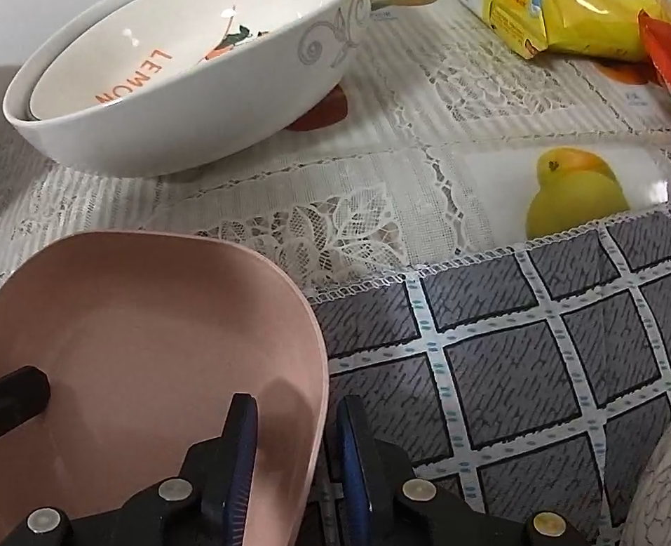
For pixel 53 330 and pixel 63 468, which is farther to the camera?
pixel 53 330

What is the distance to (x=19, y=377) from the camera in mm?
121

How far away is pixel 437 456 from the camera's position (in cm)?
11.5

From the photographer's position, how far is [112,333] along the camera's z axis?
140 mm

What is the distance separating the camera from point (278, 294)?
0.117 m

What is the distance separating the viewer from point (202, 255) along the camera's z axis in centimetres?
12.8

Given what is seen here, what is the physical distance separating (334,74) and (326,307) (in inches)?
3.79

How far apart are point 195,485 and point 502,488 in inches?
3.34

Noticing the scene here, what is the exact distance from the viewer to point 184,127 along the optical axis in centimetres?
14.5

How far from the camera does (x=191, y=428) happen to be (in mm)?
123

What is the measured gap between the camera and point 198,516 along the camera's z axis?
6.8 centimetres

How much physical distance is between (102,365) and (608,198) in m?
0.208

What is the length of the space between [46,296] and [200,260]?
0.071 metres

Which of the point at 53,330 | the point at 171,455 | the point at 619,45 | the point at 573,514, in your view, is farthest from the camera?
the point at 619,45

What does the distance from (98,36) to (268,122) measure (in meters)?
0.164

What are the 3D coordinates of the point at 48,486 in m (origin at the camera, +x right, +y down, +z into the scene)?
(-0.103, 0.077, 0.117)

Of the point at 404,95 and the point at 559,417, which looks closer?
the point at 559,417

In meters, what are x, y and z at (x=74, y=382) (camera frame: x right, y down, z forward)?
(-0.096, 0.040, 0.135)

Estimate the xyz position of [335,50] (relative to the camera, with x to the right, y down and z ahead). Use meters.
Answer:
(0.002, -0.087, 0.153)

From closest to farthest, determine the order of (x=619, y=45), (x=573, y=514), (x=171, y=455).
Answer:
1. (x=573, y=514)
2. (x=171, y=455)
3. (x=619, y=45)

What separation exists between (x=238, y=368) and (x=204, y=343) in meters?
0.015

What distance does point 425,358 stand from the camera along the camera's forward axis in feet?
0.431
